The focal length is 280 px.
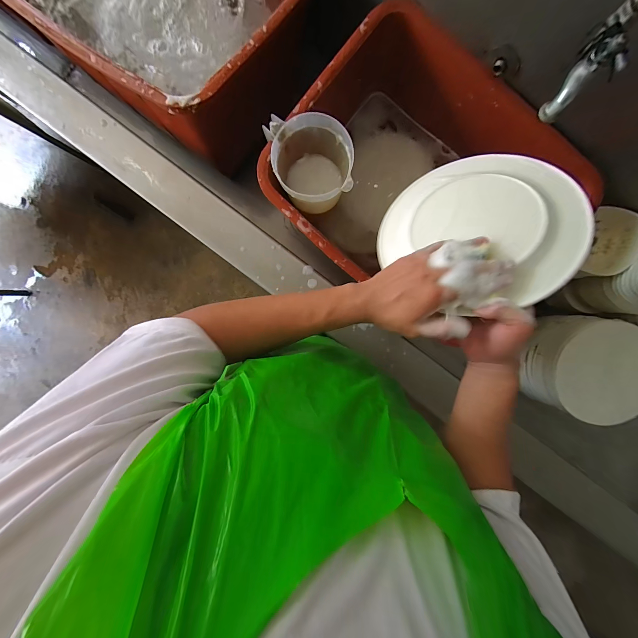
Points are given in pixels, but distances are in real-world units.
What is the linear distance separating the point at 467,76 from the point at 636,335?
657 mm

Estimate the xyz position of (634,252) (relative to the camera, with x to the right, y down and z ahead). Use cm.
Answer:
(64.2, -13.5, 56.2)

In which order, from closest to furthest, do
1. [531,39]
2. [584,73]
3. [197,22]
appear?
[584,73], [531,39], [197,22]

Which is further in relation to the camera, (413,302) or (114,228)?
(114,228)

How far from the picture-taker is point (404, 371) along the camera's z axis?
2.089 feet

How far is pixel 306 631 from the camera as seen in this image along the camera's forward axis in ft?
0.42

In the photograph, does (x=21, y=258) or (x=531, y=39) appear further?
(x=21, y=258)

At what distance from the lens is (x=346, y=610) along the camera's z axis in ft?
0.46

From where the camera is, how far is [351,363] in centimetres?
41.0

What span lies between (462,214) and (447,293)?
0.422ft

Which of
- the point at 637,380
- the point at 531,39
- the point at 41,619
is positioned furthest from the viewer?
the point at 637,380

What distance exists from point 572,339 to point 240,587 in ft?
2.61

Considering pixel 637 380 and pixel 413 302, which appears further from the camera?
pixel 637 380

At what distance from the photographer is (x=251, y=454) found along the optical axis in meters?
0.18

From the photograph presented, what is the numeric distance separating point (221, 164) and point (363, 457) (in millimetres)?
744

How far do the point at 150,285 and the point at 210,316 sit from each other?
126.5 centimetres

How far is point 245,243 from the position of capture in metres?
0.63

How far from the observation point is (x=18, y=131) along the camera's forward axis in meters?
1.30

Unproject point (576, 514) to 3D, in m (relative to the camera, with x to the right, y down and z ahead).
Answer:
(0.615, 0.467, 0.659)

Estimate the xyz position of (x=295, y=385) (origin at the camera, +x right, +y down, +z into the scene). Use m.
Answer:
(-0.023, 0.064, 0.268)

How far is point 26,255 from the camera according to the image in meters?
1.37

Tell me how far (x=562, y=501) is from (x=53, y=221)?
87.94 inches

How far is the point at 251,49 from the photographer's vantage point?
48.4 cm
